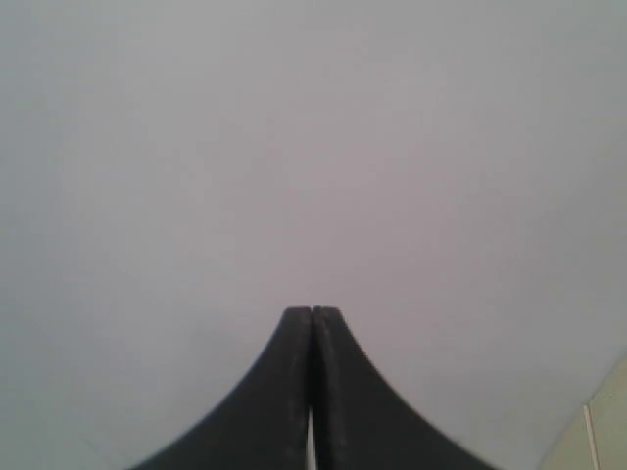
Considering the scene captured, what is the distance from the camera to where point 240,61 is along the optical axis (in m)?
0.624

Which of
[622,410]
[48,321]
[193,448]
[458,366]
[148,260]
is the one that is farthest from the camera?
[48,321]

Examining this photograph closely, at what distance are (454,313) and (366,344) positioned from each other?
138 millimetres

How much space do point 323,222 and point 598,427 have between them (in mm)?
449

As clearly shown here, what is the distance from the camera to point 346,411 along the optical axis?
7.3 cm

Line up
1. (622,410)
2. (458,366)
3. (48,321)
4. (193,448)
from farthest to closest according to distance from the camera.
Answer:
1. (48,321)
2. (458,366)
3. (622,410)
4. (193,448)

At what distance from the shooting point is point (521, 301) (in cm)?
66.1

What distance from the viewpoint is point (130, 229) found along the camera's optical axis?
76.1 centimetres

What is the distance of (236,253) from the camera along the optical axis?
0.712 m

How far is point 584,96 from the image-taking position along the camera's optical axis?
0.560 metres

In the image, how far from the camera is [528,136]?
590 millimetres

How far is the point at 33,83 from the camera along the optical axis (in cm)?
71.9

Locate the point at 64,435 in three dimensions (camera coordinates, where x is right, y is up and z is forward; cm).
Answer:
(-48.9, -43.9, 96.3)

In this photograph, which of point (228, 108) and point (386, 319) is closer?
point (228, 108)

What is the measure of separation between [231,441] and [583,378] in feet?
2.478

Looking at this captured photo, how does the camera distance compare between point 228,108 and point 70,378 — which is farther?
point 70,378

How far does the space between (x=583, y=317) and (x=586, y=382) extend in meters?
0.103

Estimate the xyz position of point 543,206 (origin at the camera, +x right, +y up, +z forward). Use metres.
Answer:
(0.292, 0.009, 0.614)

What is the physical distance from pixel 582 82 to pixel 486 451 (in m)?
0.552

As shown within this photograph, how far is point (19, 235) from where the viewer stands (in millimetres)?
838

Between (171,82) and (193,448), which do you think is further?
(171,82)

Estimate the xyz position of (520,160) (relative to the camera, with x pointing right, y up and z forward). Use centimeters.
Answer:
(25.9, 6.6, 60.1)

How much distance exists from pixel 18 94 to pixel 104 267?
29.4 centimetres
